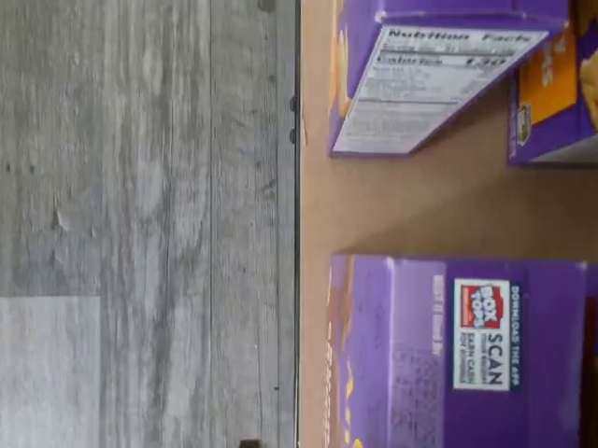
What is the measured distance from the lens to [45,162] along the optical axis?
1.299 ft

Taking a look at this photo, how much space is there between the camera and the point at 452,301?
12.9 centimetres

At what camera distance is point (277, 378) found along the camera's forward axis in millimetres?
396

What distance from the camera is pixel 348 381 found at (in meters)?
0.188

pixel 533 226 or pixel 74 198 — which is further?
pixel 74 198

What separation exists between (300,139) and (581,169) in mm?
166

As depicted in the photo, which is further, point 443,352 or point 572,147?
point 572,147

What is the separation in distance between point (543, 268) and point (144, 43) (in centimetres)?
34.9

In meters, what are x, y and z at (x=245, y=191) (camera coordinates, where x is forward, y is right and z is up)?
(0.400, -0.044, 0.030)

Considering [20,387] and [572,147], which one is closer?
[572,147]

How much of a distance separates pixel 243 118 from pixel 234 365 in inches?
6.89

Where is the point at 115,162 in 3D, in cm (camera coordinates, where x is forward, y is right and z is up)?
(39.7, -13.5, 5.0)

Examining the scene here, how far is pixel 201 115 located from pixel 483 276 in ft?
1.014

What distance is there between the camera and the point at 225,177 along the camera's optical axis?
15.74 inches

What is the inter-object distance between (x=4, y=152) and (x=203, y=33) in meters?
0.162

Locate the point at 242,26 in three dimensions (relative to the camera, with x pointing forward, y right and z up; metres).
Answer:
(0.404, -0.046, 0.148)

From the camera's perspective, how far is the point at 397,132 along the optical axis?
25.9 cm

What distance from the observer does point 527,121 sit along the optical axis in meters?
0.303

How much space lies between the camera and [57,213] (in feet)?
1.295

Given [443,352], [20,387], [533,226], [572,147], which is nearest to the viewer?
[443,352]

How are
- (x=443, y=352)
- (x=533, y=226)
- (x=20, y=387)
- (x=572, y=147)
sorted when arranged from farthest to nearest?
1. (x=20, y=387)
2. (x=533, y=226)
3. (x=572, y=147)
4. (x=443, y=352)

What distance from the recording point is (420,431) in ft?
0.419

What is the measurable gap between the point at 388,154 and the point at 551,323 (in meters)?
0.199
